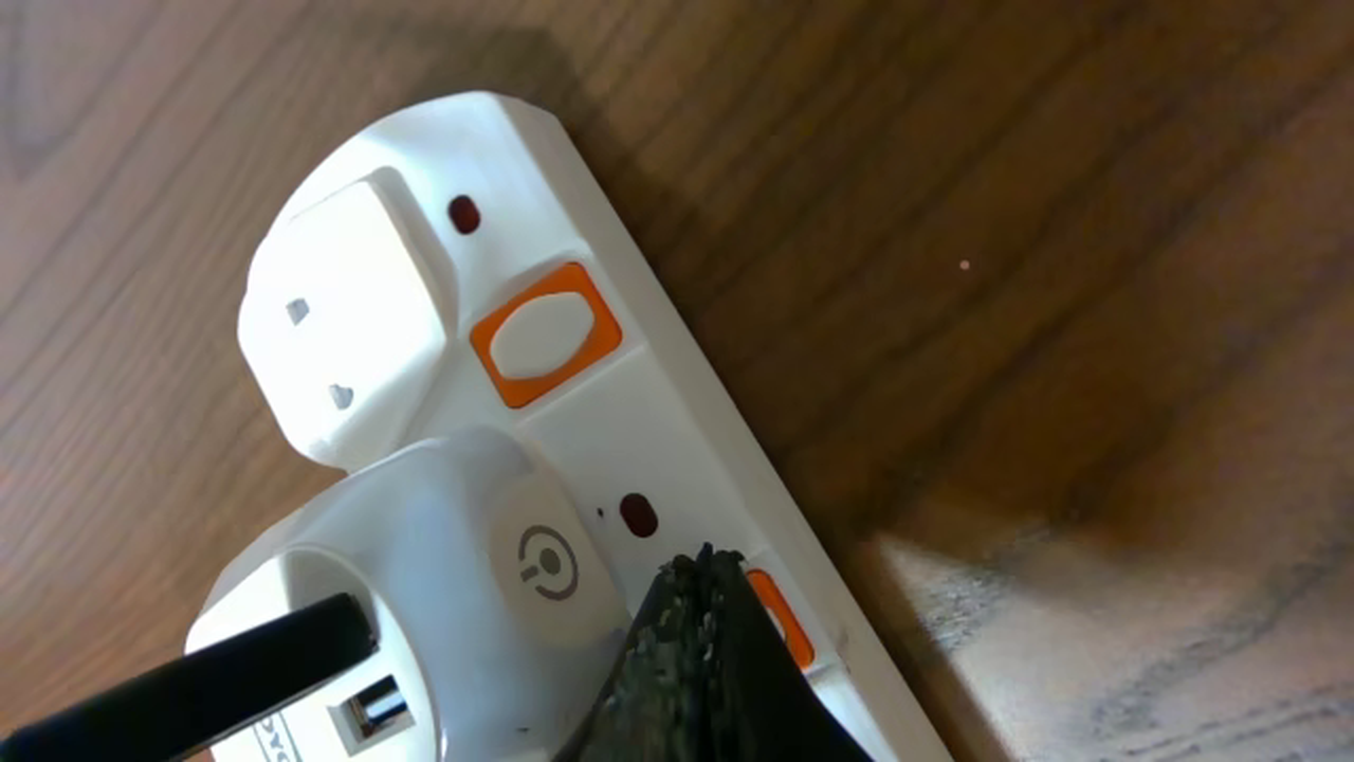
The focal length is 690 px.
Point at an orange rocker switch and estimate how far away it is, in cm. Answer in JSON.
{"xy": [546, 335], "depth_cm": 10.6}
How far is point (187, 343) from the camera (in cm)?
19.1
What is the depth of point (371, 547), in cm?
8.0
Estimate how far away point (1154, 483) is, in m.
0.092
